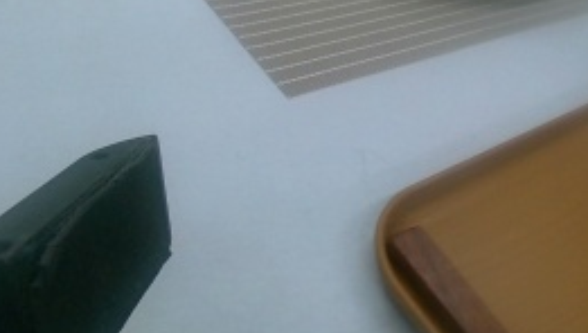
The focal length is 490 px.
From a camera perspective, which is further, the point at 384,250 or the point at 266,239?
the point at 266,239

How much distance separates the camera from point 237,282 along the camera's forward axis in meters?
0.183

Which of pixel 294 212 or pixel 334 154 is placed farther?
pixel 334 154

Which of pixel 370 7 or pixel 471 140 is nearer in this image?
pixel 471 140

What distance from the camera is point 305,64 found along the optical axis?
28.2 cm

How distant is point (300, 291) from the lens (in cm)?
18.1

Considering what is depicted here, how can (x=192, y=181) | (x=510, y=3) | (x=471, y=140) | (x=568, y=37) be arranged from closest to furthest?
(x=192, y=181)
(x=471, y=140)
(x=568, y=37)
(x=510, y=3)

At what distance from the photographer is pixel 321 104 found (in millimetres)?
257

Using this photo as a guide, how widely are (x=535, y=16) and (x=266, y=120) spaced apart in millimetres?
230

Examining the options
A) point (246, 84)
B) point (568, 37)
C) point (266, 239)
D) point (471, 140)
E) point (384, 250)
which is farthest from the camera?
point (568, 37)

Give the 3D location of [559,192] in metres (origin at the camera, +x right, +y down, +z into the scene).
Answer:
(0.123, 0.012, 0.214)

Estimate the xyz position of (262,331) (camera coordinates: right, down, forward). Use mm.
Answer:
(-10, 56, 170)

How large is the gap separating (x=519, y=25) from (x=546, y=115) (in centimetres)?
10.2

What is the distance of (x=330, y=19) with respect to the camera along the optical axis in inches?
12.59

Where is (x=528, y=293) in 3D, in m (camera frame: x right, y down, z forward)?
(0.090, 0.049, 0.179)

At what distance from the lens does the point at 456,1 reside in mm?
348

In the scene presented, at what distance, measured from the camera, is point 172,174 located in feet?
0.720

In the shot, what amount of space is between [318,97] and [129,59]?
0.106 m

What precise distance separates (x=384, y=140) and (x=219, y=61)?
4.16 inches

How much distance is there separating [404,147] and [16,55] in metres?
0.210

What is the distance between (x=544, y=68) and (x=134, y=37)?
0.825ft

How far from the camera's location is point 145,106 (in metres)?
0.250

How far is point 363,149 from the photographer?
9.19 inches
